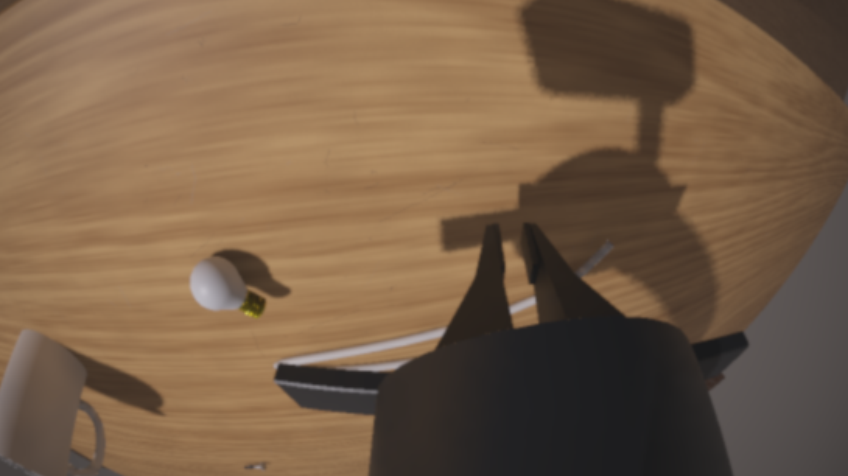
**How far apart sideways are the gripper tips and the spot at pixel [641, 251], and in what direction? Round it.**
Right by 13 centimeters

**How long is a straight line from the fingertips to the bulb? Round it.**
Approximately 12 centimeters

**What's the distance between the gripper's fingertips and the spot at pixel [218, 27]? Round it.**
Approximately 13 centimeters

